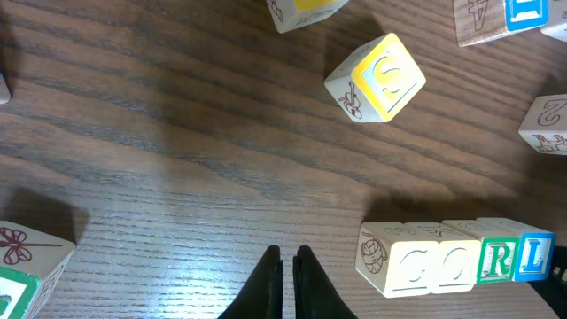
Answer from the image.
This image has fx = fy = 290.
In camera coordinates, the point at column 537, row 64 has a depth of 19.4 centimeters.
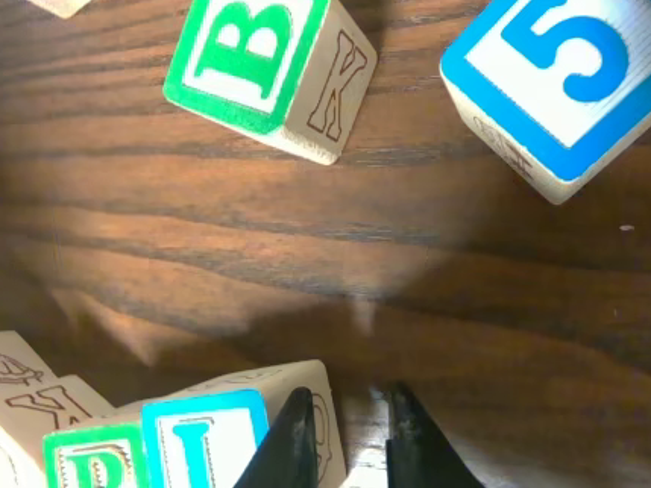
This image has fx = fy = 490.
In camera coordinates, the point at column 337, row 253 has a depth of 11.9 centimeters.
